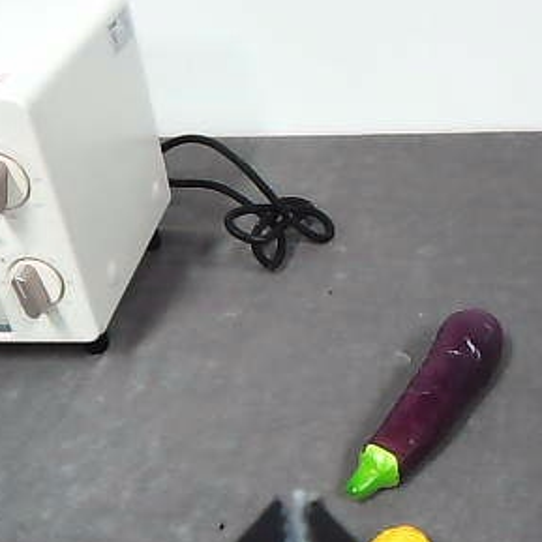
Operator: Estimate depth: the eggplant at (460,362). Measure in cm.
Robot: 52.0cm.
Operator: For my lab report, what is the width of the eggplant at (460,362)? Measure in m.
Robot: 0.035m.
